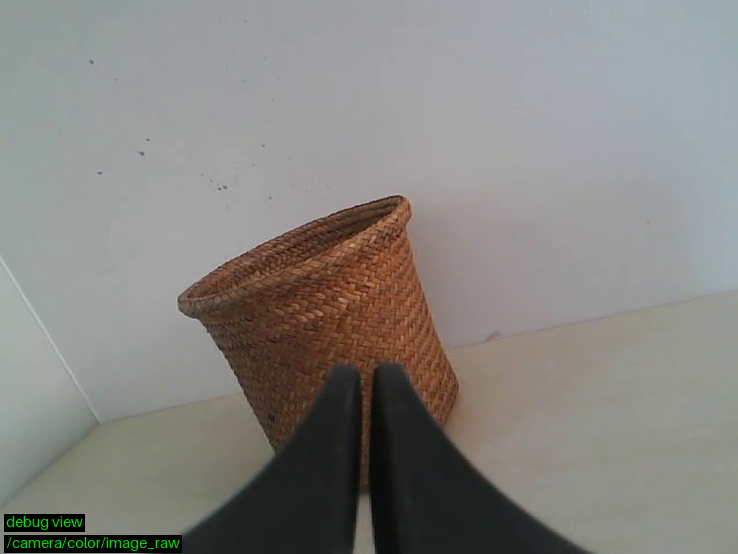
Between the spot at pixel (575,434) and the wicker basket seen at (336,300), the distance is 25.0 centimeters.
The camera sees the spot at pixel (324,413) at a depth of 9.3 centimeters.
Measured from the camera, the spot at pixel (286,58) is 69.6 centimeters away.
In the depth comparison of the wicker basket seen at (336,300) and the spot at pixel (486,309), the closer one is the wicker basket seen at (336,300).
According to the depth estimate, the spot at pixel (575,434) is 52.1 centimeters from the camera.
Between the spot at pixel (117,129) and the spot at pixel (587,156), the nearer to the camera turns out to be the spot at pixel (587,156).
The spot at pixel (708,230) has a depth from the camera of 62.8 centimeters.
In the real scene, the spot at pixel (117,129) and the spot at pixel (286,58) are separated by 28.8 centimeters, point to point.
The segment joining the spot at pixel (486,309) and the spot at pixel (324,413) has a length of 67.7 centimeters.
